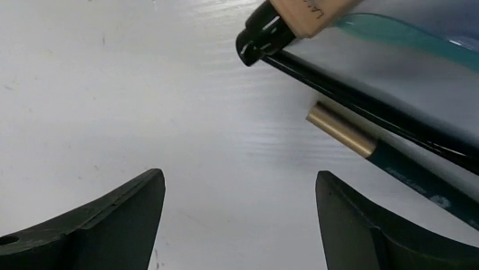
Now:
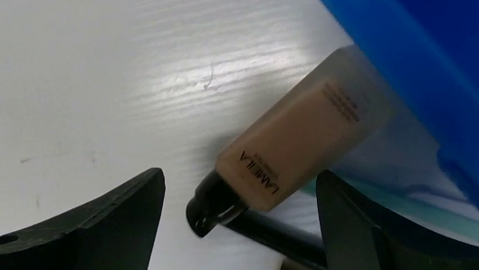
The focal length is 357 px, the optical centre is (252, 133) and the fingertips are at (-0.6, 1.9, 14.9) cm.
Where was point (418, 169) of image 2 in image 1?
[462, 13]
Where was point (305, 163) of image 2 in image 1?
out of view
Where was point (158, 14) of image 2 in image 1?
out of view
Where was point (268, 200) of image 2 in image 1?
[312, 25]
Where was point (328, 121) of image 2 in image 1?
out of view
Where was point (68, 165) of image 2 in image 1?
[130, 4]
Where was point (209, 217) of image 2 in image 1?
[256, 47]
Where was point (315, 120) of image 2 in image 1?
out of view
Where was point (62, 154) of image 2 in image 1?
out of view
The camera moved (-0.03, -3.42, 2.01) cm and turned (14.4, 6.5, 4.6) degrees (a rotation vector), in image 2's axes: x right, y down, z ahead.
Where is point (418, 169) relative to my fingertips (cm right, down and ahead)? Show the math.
Same point in image 1: (462, 13)
Lens distortion: small
With the camera's turn undone = (462, 13) rotated by (-14.4, -6.5, -4.6) degrees = (396, 98)
Parallax in y = 98 - 169 = -71 px
Pixels from centre = 98 - 133 = -35 px
Depth = (focal length · move down - pixels from centre · move ahead) / parallax = (357 · (-3.42) - (-35) · 2.01) / (-71) = (-1220.94 - (-70.35)) / (-71) = -1150.59 / (-71) = 16.2 cm
Right of the camera = (x - centre x) · depth / focal length = (418 - 252) · 16.2 / 357 = 7.5 cm
Down from the camera = (y - centre y) · depth / focal length = (169 - 133) · 16.2 / 357 = 1.6 cm
Offset = (right, down, depth) - fingertips = (7.5, 1.6, 16.2) - (-0.6, 1.9, 14.9) = (8.1, -0.3, 1.3) cm
If I closed now, would that point be between the fingertips? no
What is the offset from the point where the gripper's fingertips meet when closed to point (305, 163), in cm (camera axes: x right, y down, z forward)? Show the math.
Same point in image 1: out of view, so can't triangulate
Estimated depth ≈ 13.5 cm
Right of the camera = (x - centre x) · depth / focal length = (305 - 252) · 13.5 / 357 = 2.0 cm
Down from the camera = (y - centre y) · depth / focal length = (163 - 133) · 13.5 / 357 = 1.1 cm
Offset = (right, down, depth) - fingertips = (2.0, 1.1, 13.5) - (-0.6, 1.9, 14.9) = (2.6, -0.8, -1.4) cm
If I closed now, would that point be between the fingertips? maybe
